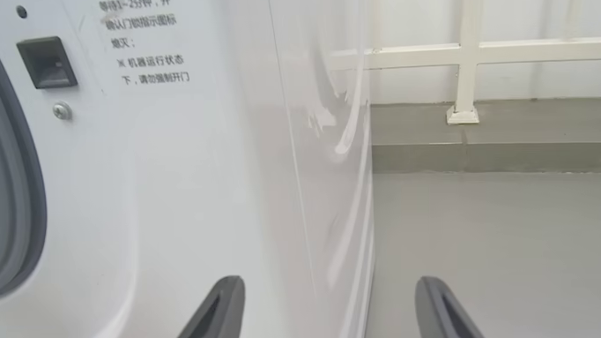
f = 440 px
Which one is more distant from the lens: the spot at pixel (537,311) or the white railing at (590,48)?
The white railing at (590,48)
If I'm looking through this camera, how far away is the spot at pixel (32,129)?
236 mm
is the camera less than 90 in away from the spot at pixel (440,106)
Yes
